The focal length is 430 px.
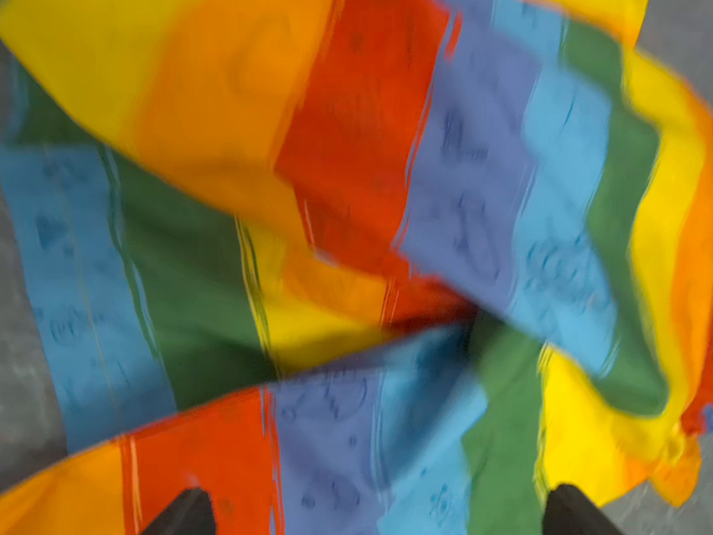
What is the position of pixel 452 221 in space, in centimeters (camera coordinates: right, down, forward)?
(4.2, -1.9, 18.4)

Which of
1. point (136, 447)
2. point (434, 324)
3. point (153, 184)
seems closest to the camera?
point (136, 447)

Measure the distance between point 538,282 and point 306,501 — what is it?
13.8 centimetres

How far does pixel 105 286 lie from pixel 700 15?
0.57 metres

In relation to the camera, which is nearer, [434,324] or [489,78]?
[489,78]

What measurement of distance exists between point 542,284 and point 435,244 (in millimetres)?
51

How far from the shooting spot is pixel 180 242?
0.705 feet

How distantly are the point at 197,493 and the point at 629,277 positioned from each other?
239mm

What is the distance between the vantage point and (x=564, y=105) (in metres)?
0.22

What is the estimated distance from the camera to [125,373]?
0.673ft

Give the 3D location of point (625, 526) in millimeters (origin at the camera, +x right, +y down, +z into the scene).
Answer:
(196, 176, 308)

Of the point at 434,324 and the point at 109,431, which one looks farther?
the point at 434,324

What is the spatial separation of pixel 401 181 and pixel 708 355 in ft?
1.07

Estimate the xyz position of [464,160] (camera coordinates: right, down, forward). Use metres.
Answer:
(0.048, -0.044, 0.190)

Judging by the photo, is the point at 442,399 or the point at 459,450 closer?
the point at 442,399

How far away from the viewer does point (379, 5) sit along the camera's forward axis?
191mm

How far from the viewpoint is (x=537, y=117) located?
208 mm

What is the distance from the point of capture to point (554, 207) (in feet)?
0.65

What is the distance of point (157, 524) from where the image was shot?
7.4cm

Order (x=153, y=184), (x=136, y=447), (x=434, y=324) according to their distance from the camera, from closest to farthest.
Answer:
(x=136, y=447)
(x=153, y=184)
(x=434, y=324)

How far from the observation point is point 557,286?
0.623 feet

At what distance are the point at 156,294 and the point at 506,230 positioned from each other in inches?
6.49

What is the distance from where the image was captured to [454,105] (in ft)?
0.63
